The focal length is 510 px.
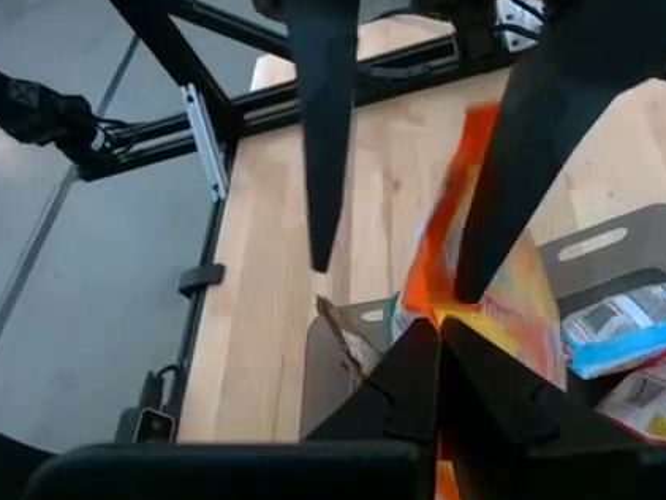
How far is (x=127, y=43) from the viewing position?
9.873 ft

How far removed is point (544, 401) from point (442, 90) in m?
0.635

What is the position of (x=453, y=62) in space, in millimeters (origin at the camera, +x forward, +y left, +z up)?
(646, -156, 242)

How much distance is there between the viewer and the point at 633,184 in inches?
18.49

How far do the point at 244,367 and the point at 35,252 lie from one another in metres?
2.156

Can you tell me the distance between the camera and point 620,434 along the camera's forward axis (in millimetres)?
57

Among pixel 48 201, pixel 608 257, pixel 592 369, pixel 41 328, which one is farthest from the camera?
pixel 48 201

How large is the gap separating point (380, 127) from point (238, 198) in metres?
0.210

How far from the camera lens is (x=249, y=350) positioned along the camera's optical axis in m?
0.551

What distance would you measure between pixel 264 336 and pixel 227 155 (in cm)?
30.4

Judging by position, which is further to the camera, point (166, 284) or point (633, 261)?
point (166, 284)

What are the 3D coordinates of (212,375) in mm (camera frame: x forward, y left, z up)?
(554, 125, -133)

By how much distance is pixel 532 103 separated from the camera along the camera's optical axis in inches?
4.19

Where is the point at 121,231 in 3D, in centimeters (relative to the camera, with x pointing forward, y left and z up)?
(217.6, 85.5, 7.4)

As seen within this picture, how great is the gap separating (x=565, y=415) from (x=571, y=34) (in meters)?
0.080

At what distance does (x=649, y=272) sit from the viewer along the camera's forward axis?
0.409 m

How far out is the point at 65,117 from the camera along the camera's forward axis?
2.538 ft

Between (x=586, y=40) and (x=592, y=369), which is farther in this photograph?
(x=592, y=369)

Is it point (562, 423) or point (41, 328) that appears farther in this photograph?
point (41, 328)

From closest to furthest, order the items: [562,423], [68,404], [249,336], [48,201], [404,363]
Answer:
[562,423], [404,363], [249,336], [68,404], [48,201]

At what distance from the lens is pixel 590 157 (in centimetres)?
50.5

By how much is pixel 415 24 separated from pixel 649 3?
2.282ft

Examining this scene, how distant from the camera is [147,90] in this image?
2.623m
